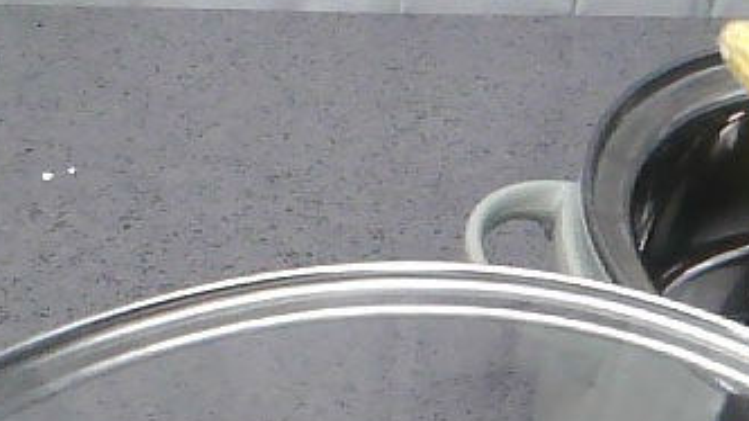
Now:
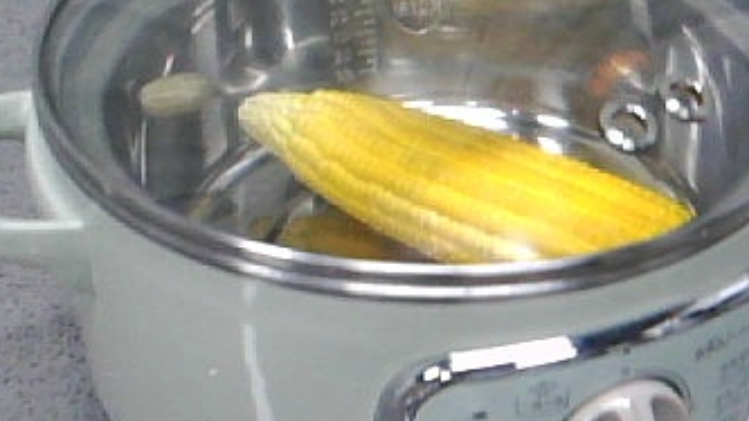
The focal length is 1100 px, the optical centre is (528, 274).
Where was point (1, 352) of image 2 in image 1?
[441, 391]
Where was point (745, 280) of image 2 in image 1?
out of view
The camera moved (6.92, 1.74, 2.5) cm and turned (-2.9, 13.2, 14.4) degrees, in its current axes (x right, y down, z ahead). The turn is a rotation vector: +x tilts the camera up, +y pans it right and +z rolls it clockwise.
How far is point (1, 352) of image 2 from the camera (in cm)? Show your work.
Same point in image 1: (441, 391)
Lens distortion: small
Corrected for the turn = (441, 391) rotated by (2.9, -13.2, -14.4) degrees = (207, 390)
Shift in x = 207 - 1 = 206 px
Pixels from centre = 207 - 528 = -321 px
Depth = (focal length × move right - pixels from centre × move ahead) / shift = (1100 × 6.92 - (-321) × 2.5) / 206 = (7612 - (-802.5)) / 206 = 8414.5 / 206 = 40.8 cm
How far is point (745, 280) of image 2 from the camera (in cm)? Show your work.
Same point in image 1: out of view, so can't triangulate
Depth by eye ≈ 28.9 cm
